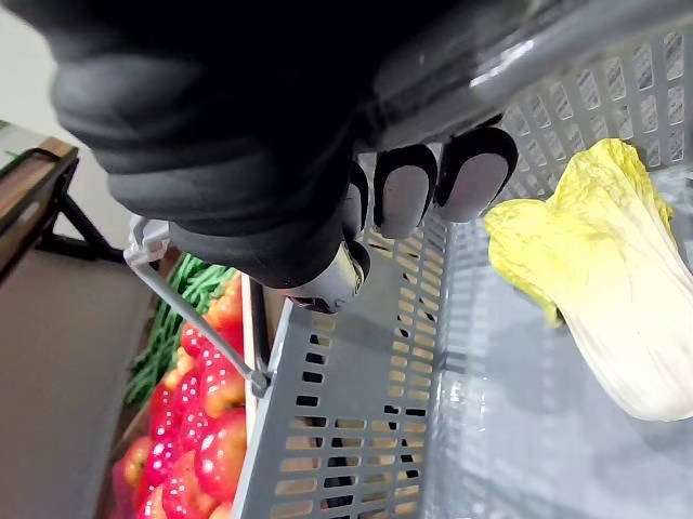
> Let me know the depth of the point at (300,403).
Approximately 20.5 centimetres
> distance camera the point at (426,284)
Approximately 30.0 centimetres
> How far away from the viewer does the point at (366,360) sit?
Approximately 23.8 centimetres
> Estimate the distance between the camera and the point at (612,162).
Approximately 19.5 centimetres
